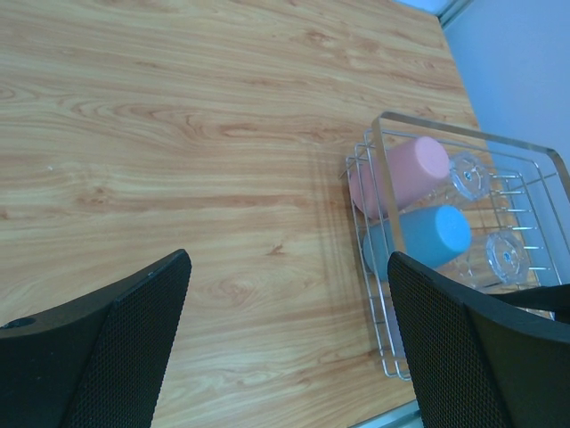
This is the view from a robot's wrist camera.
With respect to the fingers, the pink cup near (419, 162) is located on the right.
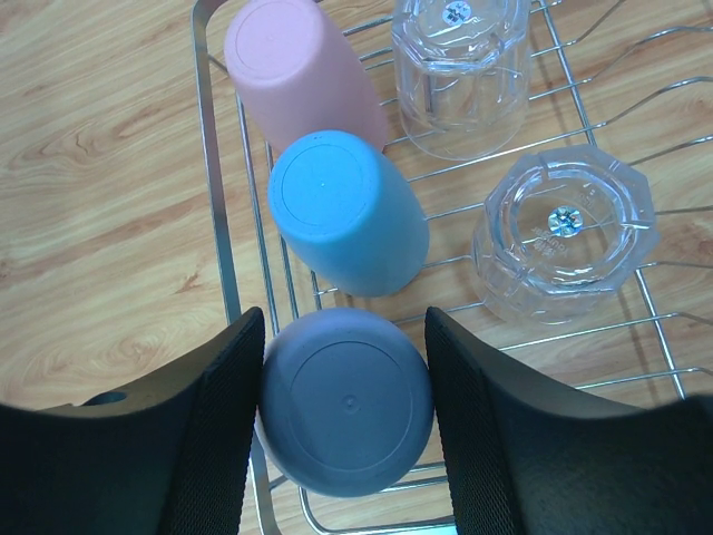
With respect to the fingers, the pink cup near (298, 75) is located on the left.
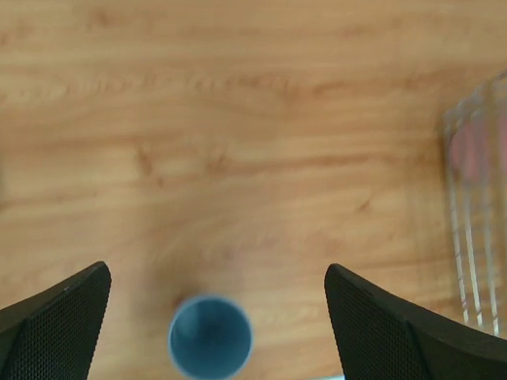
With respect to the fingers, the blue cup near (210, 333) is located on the left.
